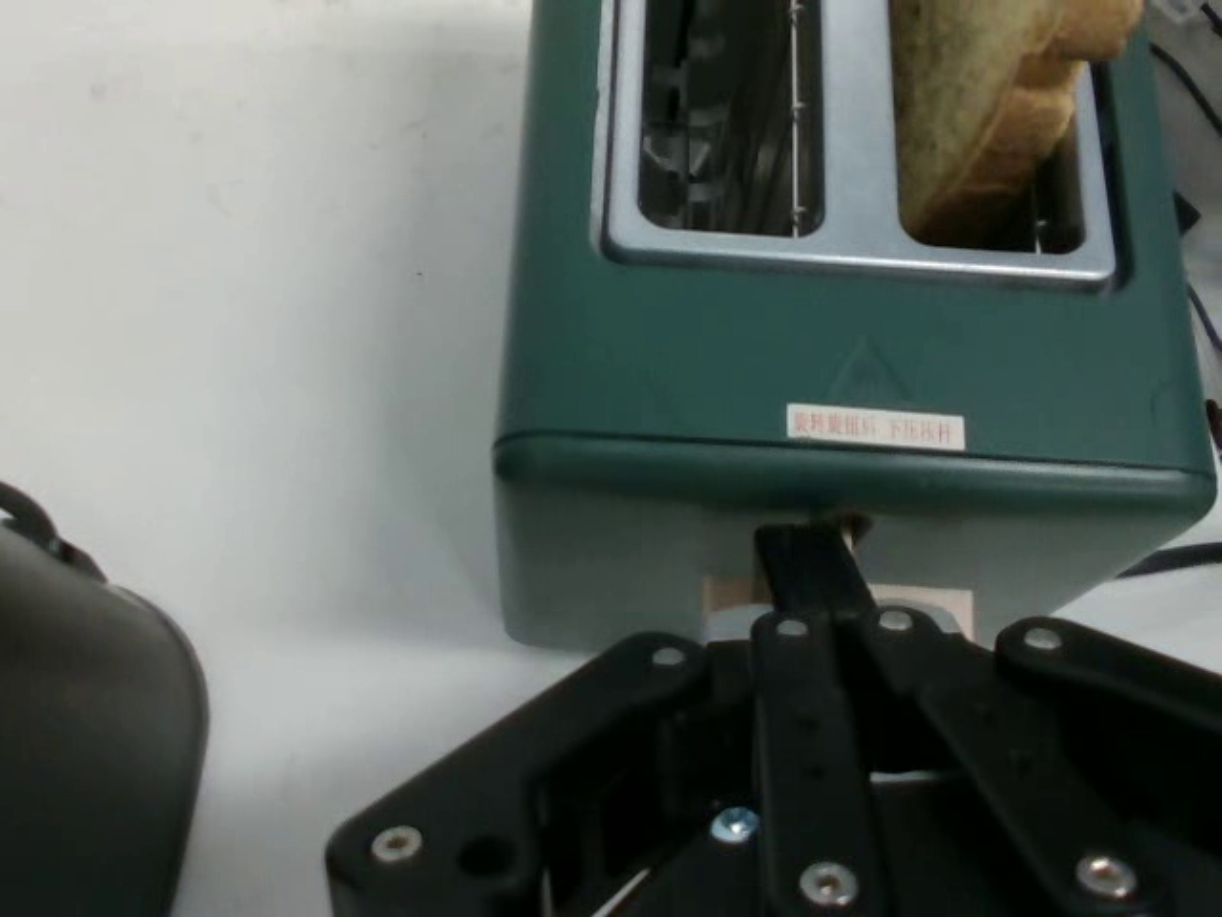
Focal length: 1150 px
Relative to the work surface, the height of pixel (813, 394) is 16 cm.
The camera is 33 cm above the work surface.
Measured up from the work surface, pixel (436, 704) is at 0 cm.
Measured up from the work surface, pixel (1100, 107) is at 16 cm.
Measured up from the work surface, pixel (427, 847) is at 22 cm.
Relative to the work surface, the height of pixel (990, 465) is 16 cm.
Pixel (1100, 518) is 15 cm above the work surface.
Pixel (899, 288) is 16 cm above the work surface.
